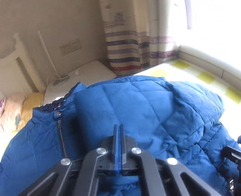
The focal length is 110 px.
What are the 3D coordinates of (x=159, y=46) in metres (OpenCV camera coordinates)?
(0.137, -0.178, 0.354)

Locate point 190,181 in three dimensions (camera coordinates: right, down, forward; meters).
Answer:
(0.040, 0.047, 0.042)

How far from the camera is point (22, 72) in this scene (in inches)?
25.80

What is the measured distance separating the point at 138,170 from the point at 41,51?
97.3cm

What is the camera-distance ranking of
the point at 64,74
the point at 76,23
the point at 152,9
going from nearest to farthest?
the point at 152,9 → the point at 76,23 → the point at 64,74

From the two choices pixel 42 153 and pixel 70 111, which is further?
pixel 70 111

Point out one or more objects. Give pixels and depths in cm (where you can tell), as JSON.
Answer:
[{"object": "zipper", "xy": [61, 136], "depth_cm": 20.1}, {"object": "white nightstand", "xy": [85, 72], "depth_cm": 79.0}, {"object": "blue quilted jacket", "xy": [156, 108]}, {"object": "striped curtain", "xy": [128, 42], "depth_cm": 64.4}]

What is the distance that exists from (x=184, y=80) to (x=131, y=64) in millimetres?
477

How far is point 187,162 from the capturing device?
11.4 centimetres

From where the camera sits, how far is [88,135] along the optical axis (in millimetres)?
133

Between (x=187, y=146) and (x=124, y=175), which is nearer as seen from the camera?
(x=124, y=175)

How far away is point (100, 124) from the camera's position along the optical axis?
0.139 m

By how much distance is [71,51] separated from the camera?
807 millimetres

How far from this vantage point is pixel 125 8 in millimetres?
507

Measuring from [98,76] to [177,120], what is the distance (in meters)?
0.632

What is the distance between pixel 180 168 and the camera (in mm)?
52

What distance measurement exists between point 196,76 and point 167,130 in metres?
0.250

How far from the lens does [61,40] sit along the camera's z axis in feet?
2.381
